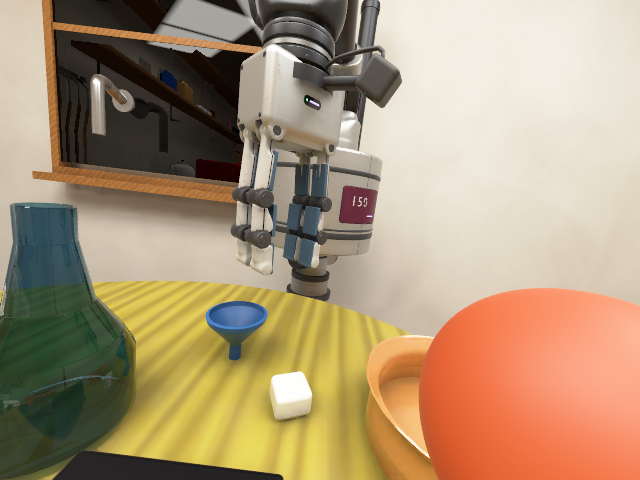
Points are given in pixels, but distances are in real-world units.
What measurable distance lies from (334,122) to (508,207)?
3.886 ft

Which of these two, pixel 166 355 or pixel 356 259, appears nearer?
pixel 166 355

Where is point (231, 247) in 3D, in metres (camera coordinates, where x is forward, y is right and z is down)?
(1.158, -0.407, 0.034)

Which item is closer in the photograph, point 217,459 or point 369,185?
point 217,459

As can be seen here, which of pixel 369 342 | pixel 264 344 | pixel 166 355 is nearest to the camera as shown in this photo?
pixel 166 355

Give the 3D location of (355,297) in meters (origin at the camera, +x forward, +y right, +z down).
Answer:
(1.186, 0.167, 0.271)

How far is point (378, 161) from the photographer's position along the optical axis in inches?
25.86

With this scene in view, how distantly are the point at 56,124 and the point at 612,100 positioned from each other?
2.252 meters

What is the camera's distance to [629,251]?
1.119 meters

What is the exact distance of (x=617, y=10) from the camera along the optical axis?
0.964m

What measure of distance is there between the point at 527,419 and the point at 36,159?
5.618 feet

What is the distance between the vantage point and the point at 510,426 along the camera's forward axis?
2.1cm

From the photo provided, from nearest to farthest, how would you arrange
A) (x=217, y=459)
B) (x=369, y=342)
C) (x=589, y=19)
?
(x=217, y=459) → (x=369, y=342) → (x=589, y=19)

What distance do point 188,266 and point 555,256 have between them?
1674mm

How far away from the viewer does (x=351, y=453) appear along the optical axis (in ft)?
0.778

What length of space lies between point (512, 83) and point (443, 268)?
0.802 meters

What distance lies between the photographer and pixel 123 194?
112.8 centimetres

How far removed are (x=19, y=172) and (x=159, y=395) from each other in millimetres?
1515

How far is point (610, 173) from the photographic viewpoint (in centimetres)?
106.5

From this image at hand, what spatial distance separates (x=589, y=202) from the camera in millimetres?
1087

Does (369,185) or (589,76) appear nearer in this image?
(369,185)

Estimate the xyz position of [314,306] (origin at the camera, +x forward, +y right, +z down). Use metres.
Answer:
(0.540, -0.012, 0.143)

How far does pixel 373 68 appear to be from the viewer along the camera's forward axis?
176 millimetres
